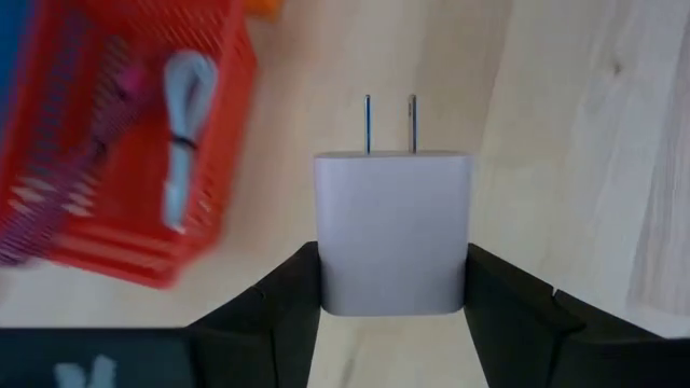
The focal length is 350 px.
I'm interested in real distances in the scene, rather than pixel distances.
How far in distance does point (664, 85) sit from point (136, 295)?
33.3cm

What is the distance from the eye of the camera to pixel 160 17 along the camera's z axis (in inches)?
7.96

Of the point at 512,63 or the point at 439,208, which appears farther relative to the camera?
the point at 512,63

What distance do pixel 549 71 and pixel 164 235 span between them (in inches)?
9.70

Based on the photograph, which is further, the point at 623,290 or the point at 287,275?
the point at 623,290

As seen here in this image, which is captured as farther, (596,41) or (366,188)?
(596,41)

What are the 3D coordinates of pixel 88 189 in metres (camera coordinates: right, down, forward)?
(-0.155, -0.005, 0.207)

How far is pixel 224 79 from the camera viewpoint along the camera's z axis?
0.169 metres

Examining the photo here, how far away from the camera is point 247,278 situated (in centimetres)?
20.8

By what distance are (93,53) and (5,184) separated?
8.9 centimetres

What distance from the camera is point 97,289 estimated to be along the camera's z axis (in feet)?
0.714

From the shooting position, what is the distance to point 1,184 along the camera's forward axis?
0.170 meters

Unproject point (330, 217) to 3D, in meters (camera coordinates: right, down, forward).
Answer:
(-0.005, 0.005, 0.090)

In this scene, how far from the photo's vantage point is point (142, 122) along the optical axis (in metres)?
0.223

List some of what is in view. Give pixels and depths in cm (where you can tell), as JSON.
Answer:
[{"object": "pale cube", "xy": [394, 225], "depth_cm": 8.9}, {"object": "white cable", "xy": [184, 128]}]

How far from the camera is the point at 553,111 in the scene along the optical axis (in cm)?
19.9

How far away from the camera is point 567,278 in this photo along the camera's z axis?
0.190 meters

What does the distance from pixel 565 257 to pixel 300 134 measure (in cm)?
16.7
